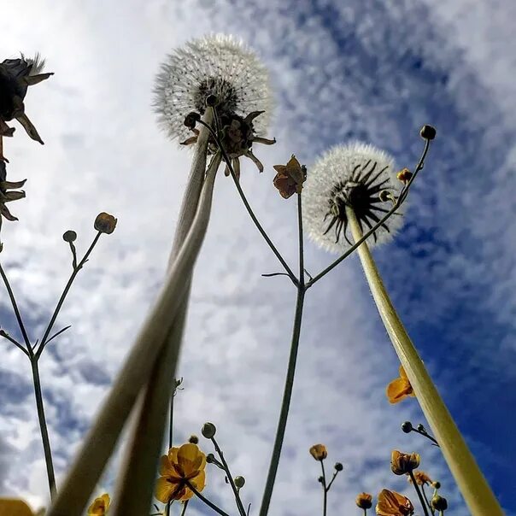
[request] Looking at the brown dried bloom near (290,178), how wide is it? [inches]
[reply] approx. 0.6 inches
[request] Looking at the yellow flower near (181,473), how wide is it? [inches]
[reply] approx. 0.8 inches
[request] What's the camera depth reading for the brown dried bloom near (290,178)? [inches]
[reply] approx. 11.1 inches
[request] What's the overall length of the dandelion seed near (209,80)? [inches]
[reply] approx. 1.9 inches
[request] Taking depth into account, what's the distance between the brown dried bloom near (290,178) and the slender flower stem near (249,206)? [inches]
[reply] approx. 0.9 inches
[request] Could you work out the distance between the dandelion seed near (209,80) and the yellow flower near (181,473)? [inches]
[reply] approx. 6.6 inches
